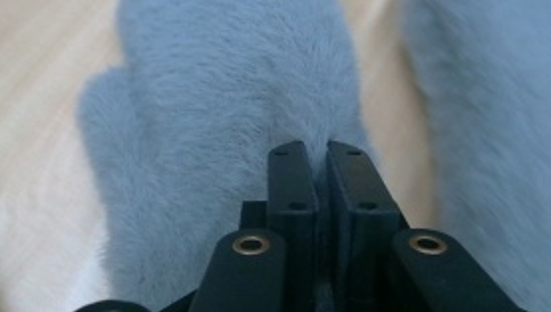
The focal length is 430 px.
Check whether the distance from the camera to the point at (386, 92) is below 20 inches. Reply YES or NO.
YES
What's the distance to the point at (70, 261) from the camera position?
5.7 inches
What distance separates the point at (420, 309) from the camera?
2.3 inches
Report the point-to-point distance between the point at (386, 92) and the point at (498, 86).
1.9 inches
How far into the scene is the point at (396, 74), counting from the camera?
7.0 inches
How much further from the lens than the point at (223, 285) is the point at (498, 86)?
2.7 inches
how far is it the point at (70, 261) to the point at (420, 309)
4.9 inches
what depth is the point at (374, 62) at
7.1 inches
